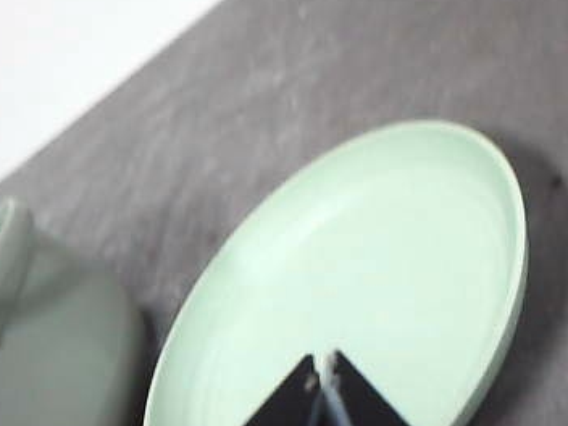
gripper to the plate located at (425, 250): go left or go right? right
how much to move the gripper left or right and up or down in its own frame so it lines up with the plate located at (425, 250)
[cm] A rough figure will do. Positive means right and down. [4, 5]
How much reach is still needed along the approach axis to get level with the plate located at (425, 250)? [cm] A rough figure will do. 17
